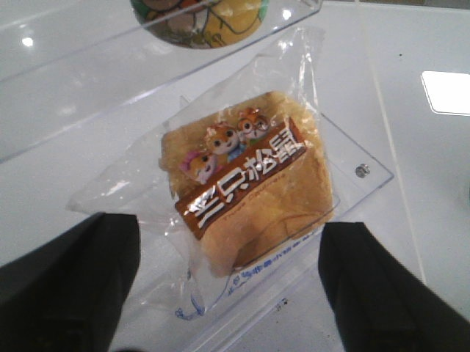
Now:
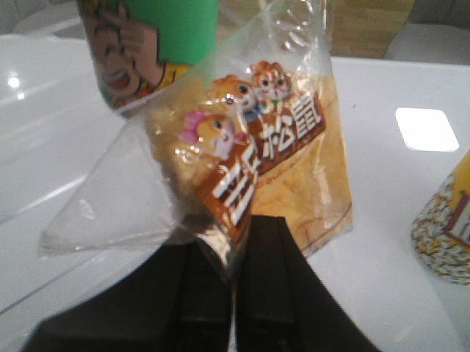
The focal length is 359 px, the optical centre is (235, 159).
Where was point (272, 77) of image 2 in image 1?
moved
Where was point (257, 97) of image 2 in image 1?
moved
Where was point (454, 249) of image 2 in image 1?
out of view
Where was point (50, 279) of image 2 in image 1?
hidden
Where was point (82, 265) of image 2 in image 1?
hidden
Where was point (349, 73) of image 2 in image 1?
[391, 17]
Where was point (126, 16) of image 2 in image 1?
out of view
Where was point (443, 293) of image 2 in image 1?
out of view
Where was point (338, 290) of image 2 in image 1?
hidden
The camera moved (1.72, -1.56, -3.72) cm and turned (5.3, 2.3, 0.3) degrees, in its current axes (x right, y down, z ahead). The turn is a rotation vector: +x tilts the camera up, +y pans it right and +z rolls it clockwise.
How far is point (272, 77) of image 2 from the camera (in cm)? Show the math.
Same point in image 1: it moved, so can't triangulate
Estimated depth ≈ 14.7 cm
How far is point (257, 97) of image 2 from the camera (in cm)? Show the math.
Same point in image 1: it moved, so can't triangulate
Estimated depth ≈ 13.8 cm
